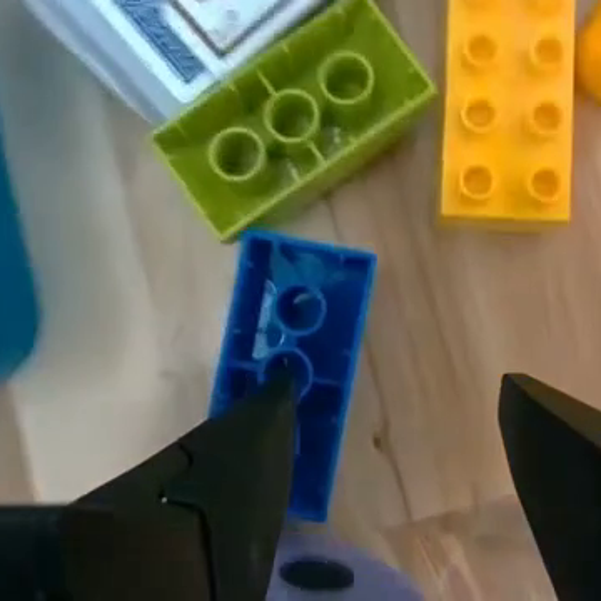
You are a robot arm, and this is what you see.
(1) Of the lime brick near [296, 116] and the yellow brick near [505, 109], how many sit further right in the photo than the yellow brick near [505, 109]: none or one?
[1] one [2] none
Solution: 2
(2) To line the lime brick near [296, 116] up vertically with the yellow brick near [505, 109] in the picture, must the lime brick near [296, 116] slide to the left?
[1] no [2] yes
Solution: 1
